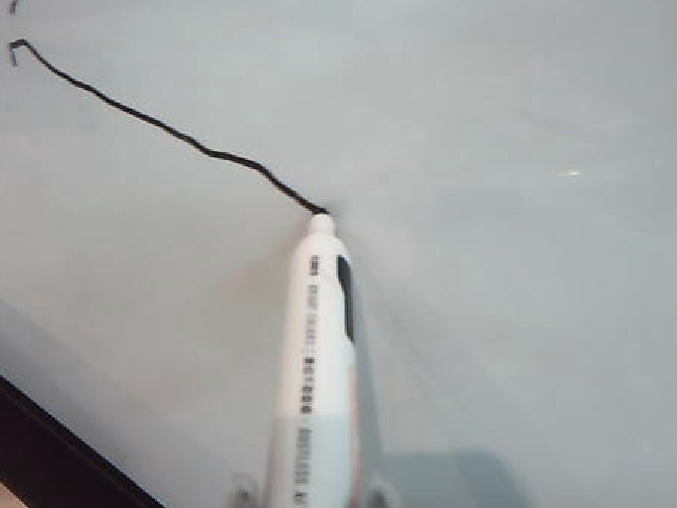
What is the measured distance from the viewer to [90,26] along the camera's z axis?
0.22m

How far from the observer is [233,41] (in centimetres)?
18.4

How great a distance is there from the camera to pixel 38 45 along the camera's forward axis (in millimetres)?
235

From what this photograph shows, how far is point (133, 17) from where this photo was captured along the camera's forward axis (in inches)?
8.02

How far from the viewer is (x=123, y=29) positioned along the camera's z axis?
0.683 ft

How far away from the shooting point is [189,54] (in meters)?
0.20

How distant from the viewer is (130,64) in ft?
0.69
